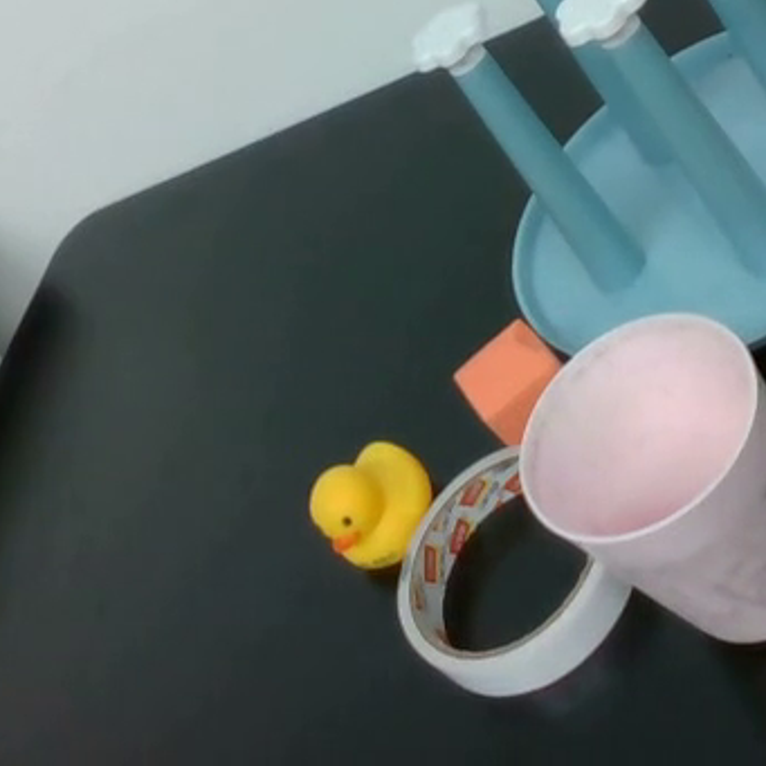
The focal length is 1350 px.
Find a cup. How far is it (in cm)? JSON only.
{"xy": [661, 454], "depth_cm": 35.9}
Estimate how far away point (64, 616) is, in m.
0.526
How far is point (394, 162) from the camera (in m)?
0.591
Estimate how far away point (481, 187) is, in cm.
53.9
